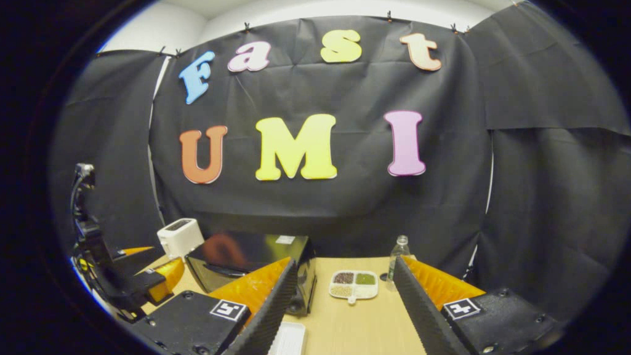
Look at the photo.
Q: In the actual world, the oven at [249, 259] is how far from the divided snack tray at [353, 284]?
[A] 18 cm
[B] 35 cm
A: B
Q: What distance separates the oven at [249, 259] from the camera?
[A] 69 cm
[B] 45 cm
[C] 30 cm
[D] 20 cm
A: B
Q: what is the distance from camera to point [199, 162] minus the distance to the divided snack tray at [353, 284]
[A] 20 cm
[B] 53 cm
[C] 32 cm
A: C
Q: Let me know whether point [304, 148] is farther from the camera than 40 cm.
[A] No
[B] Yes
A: B
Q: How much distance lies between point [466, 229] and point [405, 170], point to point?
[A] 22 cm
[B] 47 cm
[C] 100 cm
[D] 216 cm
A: B
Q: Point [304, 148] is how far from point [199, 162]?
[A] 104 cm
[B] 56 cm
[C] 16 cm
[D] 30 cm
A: B
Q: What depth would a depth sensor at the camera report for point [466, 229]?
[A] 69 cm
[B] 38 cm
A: A
